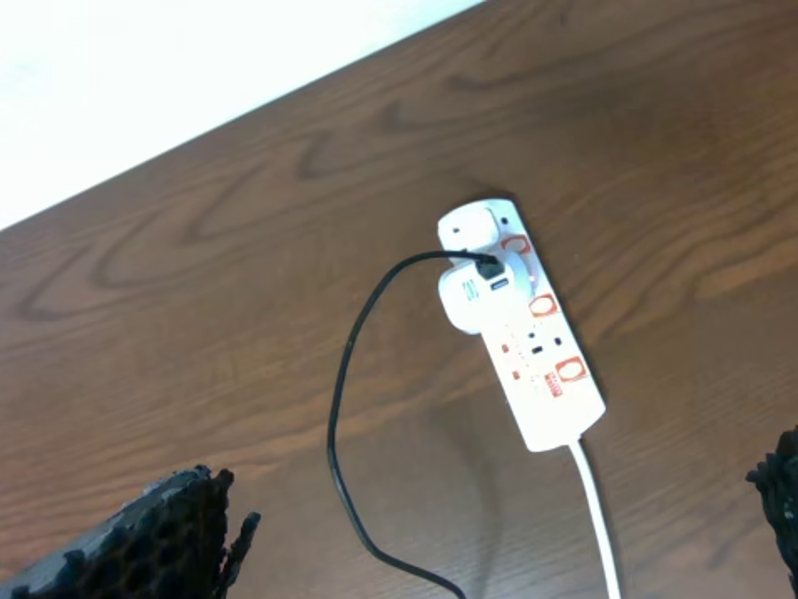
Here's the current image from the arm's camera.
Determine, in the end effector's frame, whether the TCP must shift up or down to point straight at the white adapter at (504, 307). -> down
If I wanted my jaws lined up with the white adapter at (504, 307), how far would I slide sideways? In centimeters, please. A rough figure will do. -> right: 2
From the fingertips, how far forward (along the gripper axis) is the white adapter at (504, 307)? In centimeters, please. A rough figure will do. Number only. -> 29
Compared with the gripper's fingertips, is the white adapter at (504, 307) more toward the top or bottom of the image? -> top
